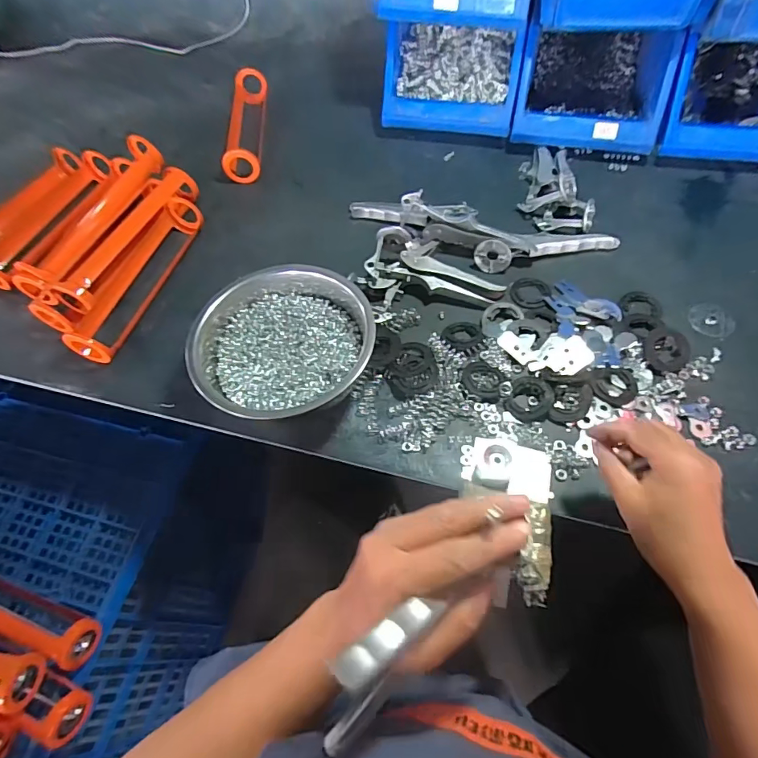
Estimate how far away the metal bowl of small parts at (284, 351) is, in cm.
49.4
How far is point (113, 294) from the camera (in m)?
0.57
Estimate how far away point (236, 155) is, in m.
0.73
